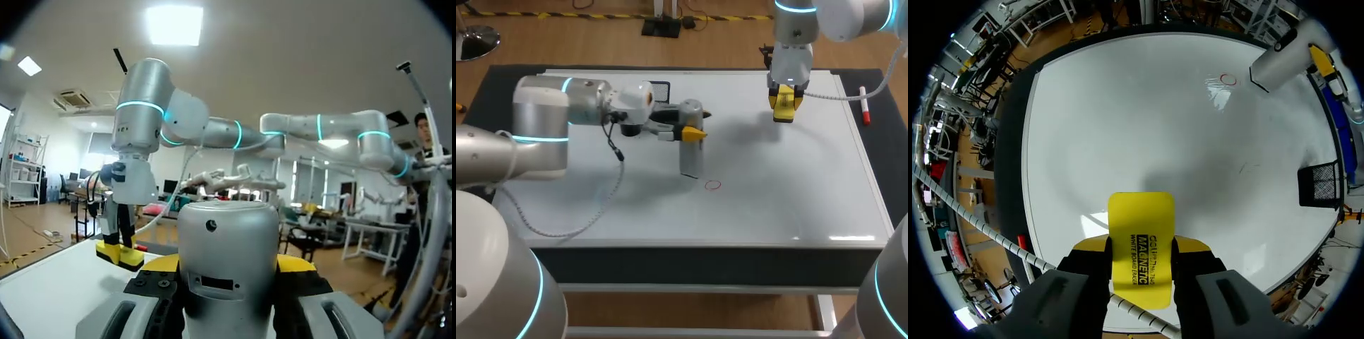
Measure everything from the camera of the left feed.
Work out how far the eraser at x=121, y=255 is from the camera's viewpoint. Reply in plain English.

Seen from the camera, the eraser at x=121, y=255 lies at a depth of 0.25 m.

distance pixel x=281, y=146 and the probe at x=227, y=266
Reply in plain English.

The Euclidean distance from pixel x=281, y=146 to the probe at x=227, y=266 measures 0.58 m.

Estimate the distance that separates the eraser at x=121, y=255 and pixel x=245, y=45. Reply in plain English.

A straight line from the eraser at x=121, y=255 to pixel x=245, y=45 would be 2.15 m long.

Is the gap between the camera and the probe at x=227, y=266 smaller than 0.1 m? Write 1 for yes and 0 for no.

1

